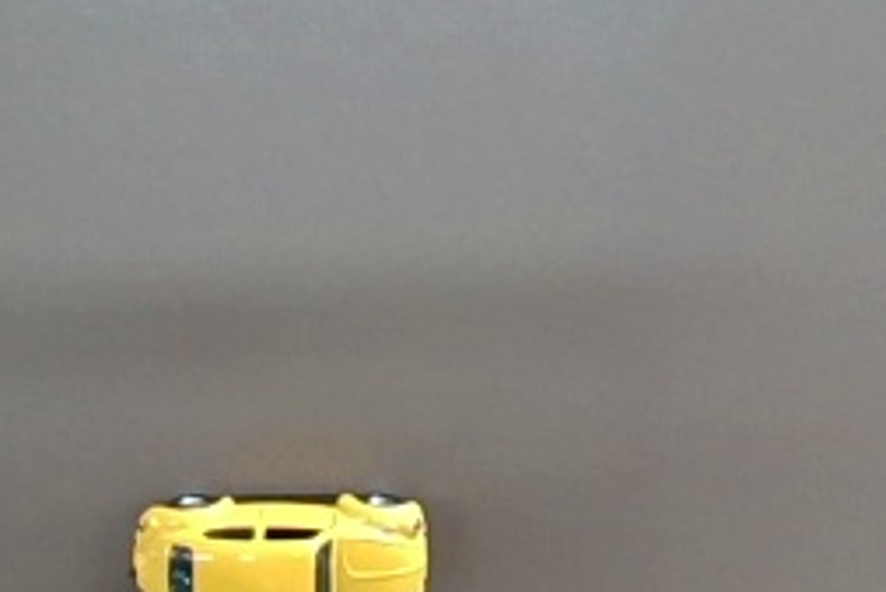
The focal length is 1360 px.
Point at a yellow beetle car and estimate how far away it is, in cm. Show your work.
Location: (260, 558)
Edge pixels: (134, 563), (425, 563)
Span in pixels = 425 - 134 = 291 px
Real span ≈ 10.4 cm
Depth = focal length * real span / span in pixels = 1360 * 10.4 / 291 = 48.6 cm
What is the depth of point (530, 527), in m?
0.508
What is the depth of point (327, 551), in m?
0.475
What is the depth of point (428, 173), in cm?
48.1
